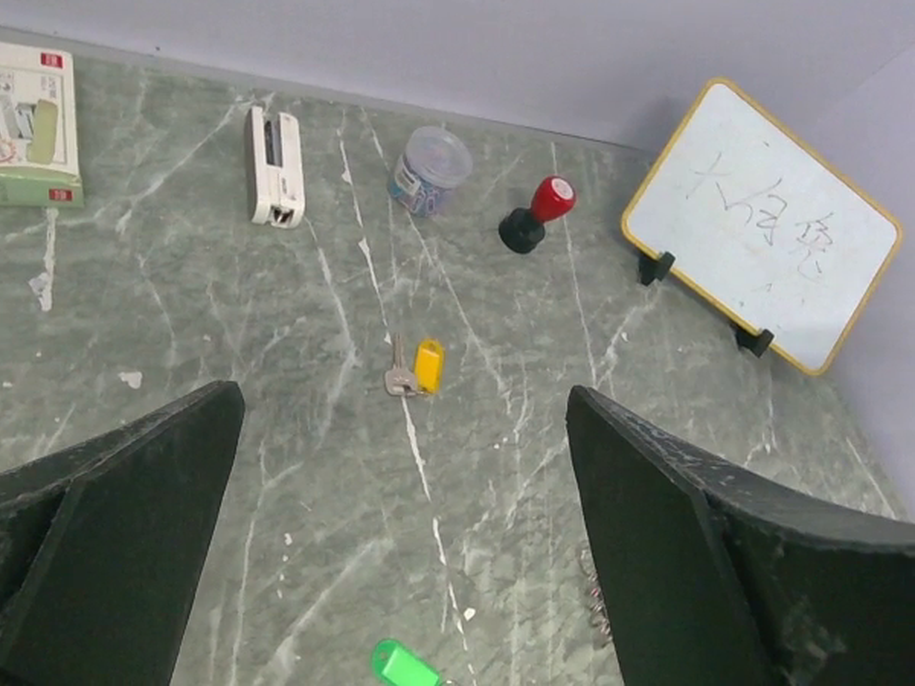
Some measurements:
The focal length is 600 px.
Operator: How far is the yellow key at <429, 365> in front of your fingers, counting only the direction they point, in centimeters?
Robot: 19.2
Operator: Lateral shift needed to align the end effector with the white stapler at <272, 145>, in centimeters?
Robot: 12.6 to the left
Operator: The bare key at <398, 380> left of the gripper?
Robot: yes
